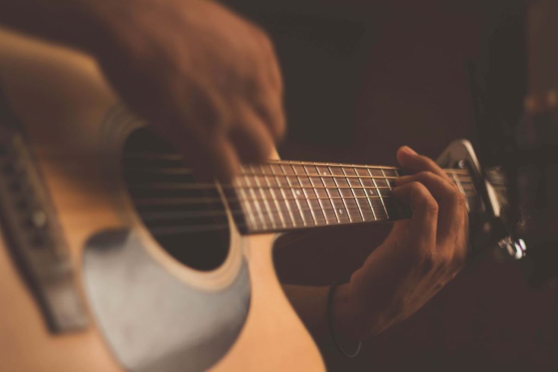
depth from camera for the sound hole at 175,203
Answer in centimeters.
Approx. 41cm.
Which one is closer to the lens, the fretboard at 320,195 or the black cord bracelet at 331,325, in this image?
The fretboard.
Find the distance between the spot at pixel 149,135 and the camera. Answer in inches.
Approx. 16in.
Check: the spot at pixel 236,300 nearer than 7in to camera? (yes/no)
No.
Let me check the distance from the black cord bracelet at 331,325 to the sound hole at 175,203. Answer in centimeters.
Approx. 27cm.
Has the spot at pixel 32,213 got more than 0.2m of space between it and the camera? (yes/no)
Yes.
